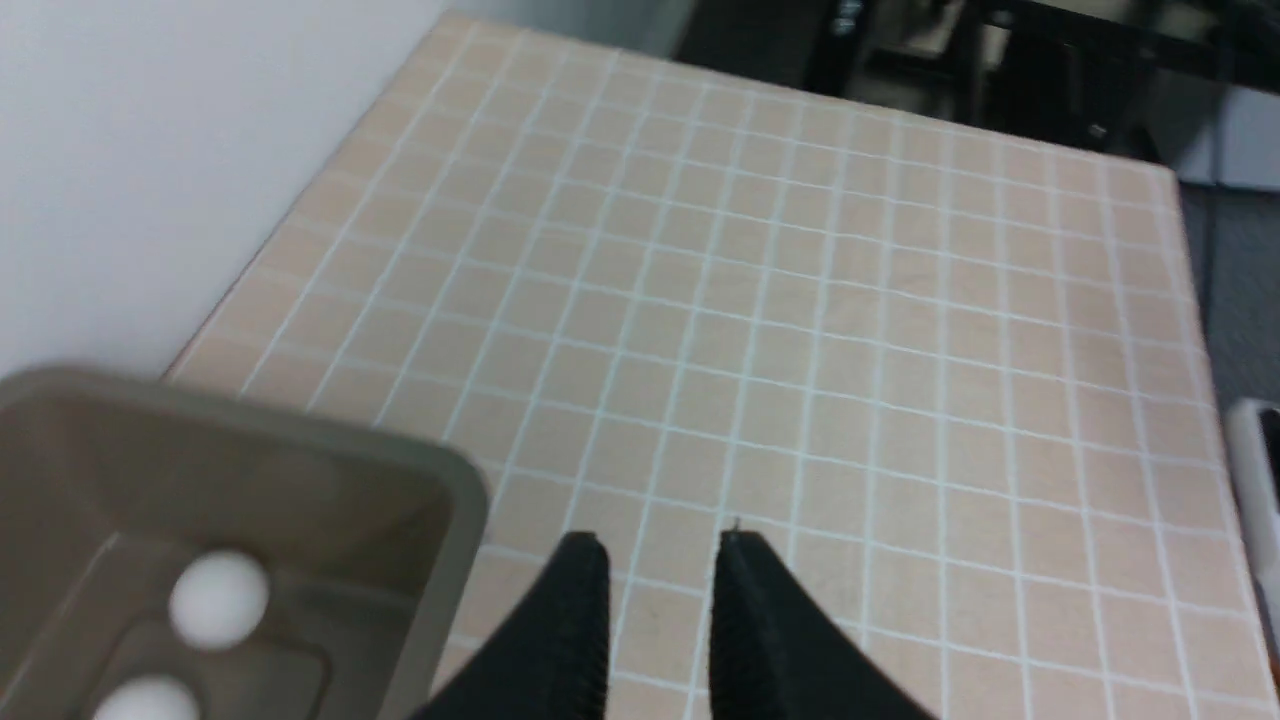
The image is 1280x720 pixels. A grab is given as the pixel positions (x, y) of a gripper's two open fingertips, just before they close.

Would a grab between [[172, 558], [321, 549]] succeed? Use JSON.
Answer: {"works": false, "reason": "slips"}

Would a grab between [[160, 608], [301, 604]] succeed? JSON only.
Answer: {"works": true}

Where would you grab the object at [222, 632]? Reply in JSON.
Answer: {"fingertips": [[144, 607], [317, 608]]}

